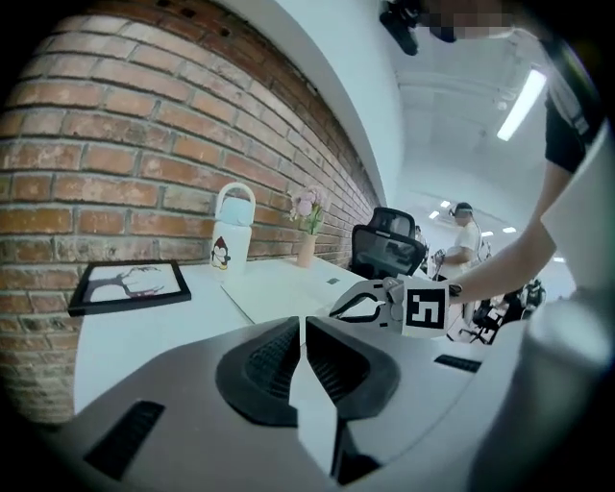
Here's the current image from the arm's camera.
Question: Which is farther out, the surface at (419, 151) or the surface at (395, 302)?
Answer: surface at (419, 151)

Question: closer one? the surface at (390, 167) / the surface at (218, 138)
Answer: surface at (218, 138)

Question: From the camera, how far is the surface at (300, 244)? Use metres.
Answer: 0.68

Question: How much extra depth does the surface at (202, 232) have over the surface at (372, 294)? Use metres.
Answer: 0.09

